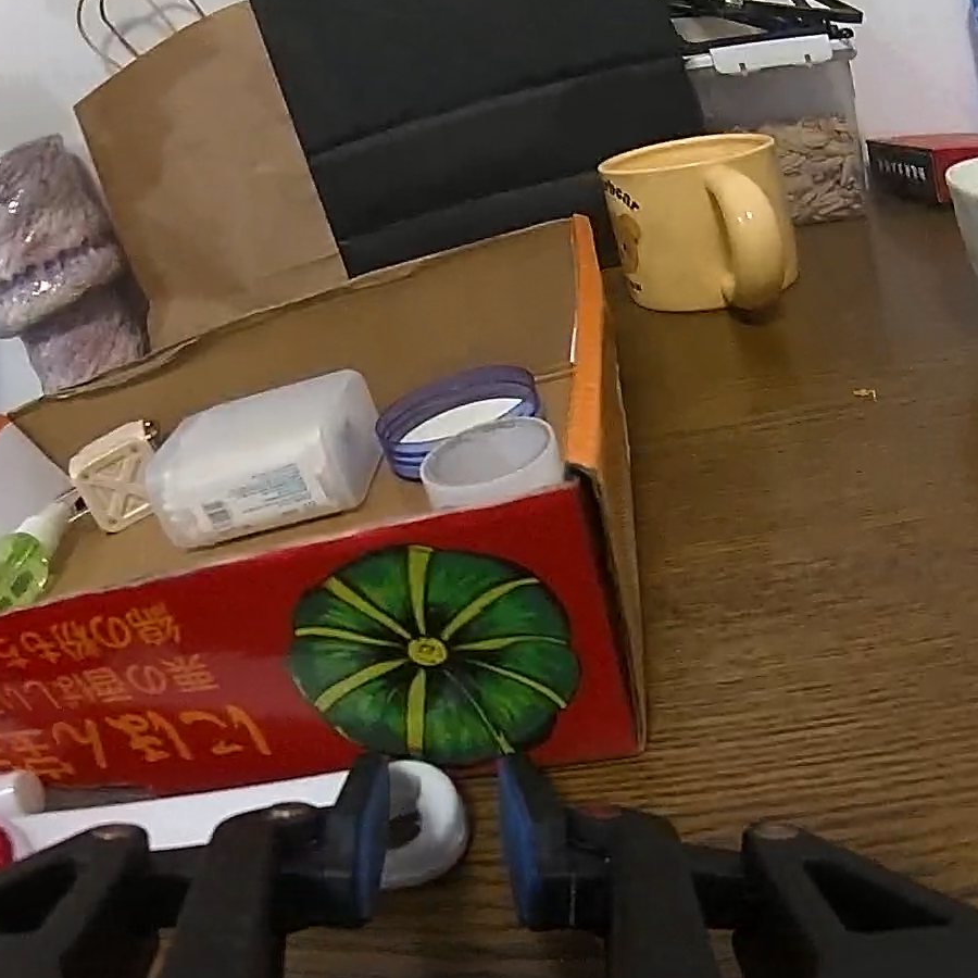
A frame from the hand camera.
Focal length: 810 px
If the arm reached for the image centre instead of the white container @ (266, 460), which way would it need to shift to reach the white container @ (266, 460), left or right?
left
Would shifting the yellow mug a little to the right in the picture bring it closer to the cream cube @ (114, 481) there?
no
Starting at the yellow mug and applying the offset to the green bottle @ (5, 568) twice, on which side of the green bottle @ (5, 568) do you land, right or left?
left
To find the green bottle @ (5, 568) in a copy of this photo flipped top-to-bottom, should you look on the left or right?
left
